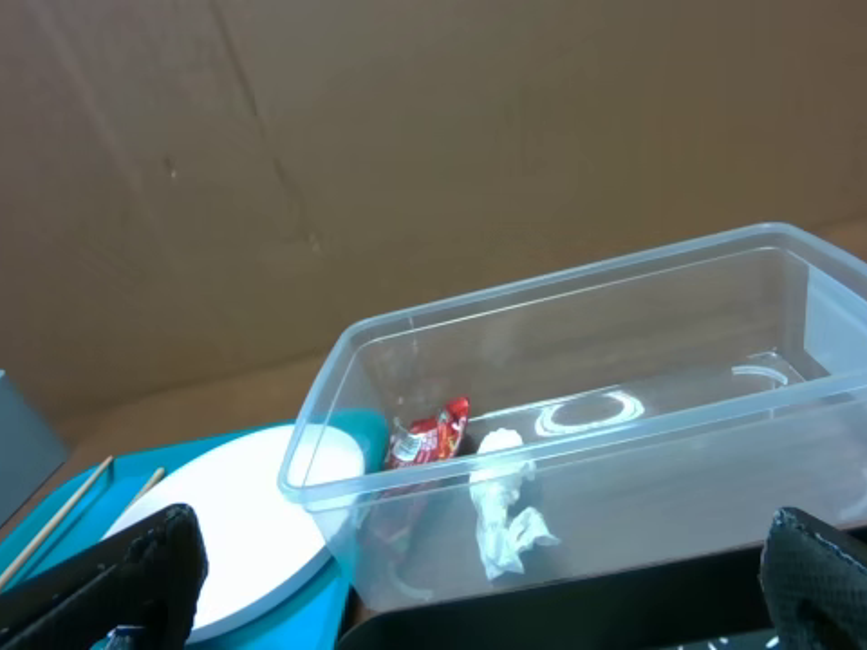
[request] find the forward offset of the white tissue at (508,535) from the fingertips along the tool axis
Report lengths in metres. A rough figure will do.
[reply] Around 0.14 metres.
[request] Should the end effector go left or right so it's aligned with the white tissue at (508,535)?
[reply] Right.
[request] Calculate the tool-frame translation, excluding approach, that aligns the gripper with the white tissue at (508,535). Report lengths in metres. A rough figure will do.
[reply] 0.01 metres right / 0.14 metres down.
